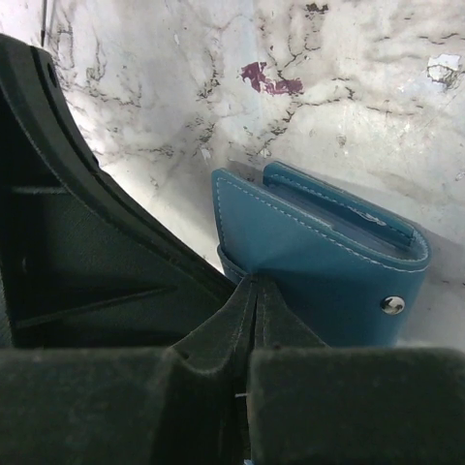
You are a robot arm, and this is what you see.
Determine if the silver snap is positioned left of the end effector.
No.
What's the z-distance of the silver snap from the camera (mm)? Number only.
107
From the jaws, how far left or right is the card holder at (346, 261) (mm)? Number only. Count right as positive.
+26
